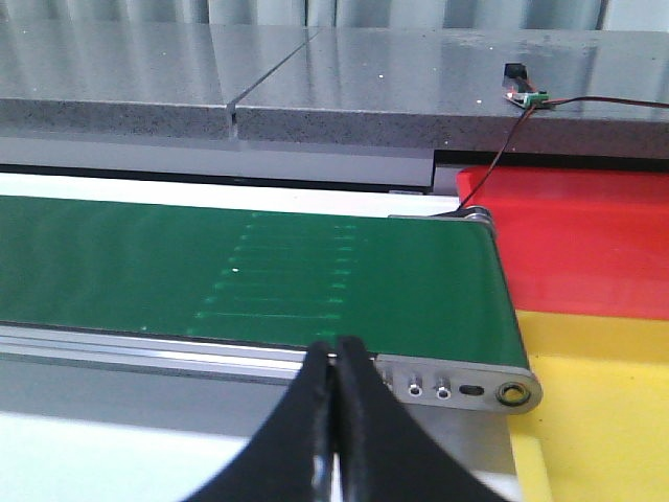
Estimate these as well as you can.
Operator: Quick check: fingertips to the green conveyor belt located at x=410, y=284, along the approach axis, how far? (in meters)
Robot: 0.185 meters
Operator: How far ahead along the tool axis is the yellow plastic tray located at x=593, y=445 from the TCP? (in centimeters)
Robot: 13.6 centimeters
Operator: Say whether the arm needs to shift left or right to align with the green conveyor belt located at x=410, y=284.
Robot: right
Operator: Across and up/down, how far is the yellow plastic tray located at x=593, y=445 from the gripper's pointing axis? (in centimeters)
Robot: right 14.3 centimeters / down 14.0 centimeters
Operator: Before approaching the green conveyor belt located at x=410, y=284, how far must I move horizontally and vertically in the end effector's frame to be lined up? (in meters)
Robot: right 0.044 meters / down 0.065 meters
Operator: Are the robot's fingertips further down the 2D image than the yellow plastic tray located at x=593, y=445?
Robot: no
